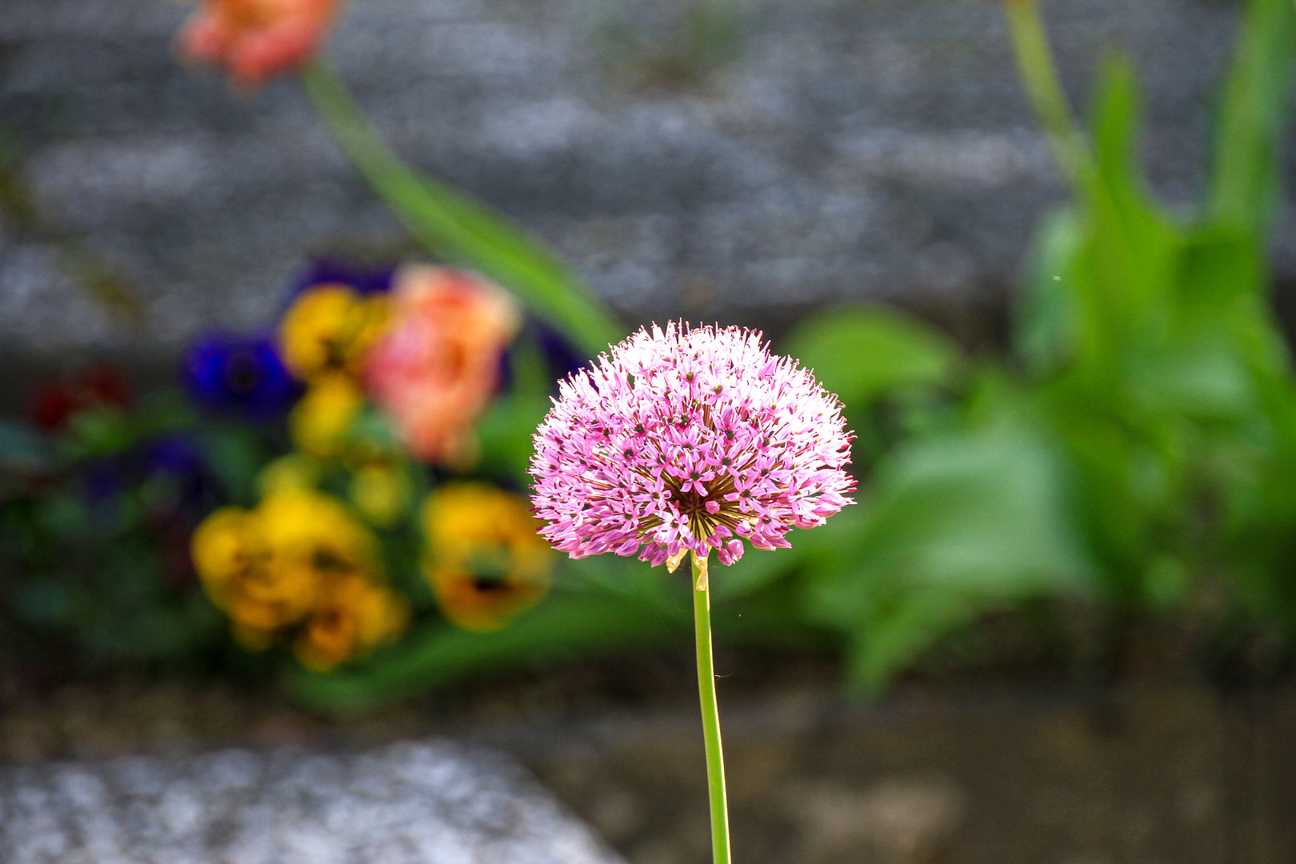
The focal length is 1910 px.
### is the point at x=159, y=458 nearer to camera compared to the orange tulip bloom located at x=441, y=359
no

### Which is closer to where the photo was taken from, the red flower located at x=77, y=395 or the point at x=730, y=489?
the point at x=730, y=489

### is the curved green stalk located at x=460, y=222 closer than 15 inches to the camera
no

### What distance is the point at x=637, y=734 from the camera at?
30.8 inches

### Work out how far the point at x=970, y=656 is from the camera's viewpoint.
33.9 inches

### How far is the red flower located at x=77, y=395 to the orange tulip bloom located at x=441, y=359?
8.7 inches

